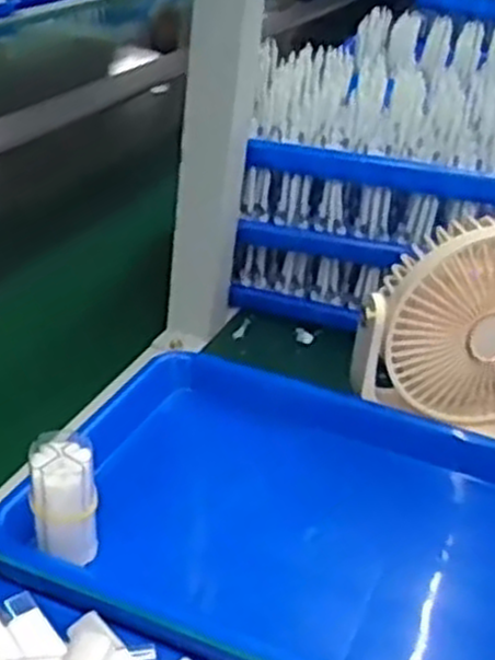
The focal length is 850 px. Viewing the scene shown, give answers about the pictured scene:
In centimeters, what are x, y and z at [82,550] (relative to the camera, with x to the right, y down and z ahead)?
(-9.2, 12.3, 46.3)

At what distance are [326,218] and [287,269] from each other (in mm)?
72

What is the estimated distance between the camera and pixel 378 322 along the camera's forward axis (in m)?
0.591

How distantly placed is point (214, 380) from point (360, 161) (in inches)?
8.31

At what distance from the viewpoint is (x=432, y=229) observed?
29.11 inches

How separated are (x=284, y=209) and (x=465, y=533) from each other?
0.322m

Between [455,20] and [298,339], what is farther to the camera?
[455,20]

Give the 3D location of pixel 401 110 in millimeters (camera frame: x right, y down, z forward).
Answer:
(133, -190, 772)

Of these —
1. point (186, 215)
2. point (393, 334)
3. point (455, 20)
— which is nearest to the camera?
point (393, 334)

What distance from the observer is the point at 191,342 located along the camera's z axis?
731mm

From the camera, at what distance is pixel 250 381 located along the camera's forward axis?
24.78 inches

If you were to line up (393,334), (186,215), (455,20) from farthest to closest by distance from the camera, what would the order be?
(455,20) → (186,215) → (393,334)

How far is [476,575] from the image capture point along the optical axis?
563 mm

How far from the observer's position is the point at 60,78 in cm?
244.6

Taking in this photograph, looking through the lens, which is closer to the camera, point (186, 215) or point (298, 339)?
point (186, 215)

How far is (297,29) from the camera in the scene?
8.683 feet

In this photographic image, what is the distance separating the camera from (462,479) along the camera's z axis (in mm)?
589

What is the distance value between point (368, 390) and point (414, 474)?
67 mm

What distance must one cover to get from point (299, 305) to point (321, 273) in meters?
0.043

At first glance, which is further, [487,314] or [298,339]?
[298,339]

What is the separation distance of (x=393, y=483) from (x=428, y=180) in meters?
0.244

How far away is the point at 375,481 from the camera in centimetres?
61.8

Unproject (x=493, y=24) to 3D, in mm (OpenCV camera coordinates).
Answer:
(286, -356, 1053)
